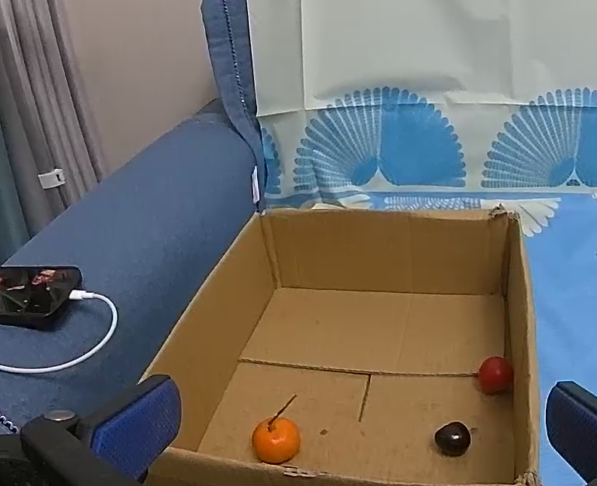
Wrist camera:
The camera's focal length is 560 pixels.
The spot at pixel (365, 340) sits 0.575 meters from the camera.
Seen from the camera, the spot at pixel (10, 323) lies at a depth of 0.458 meters.
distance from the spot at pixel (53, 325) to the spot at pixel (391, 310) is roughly 0.353 meters
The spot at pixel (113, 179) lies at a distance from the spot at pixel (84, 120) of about 0.550 meters.
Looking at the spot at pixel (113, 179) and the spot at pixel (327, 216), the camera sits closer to the spot at pixel (327, 216).
